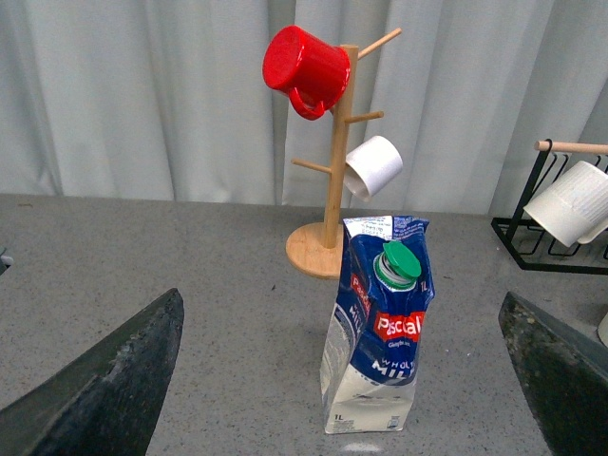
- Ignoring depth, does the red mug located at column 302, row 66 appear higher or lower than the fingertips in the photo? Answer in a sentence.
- The red mug located at column 302, row 66 is higher in the photo.
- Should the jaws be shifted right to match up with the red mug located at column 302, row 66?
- No
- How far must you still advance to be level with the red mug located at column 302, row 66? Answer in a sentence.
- Along where the gripper points, the separation between its tips and the red mug located at column 302, row 66 is 32.8cm.
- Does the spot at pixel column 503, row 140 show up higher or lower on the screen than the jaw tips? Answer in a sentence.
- The spot at pixel column 503, row 140 is higher in the camera image.
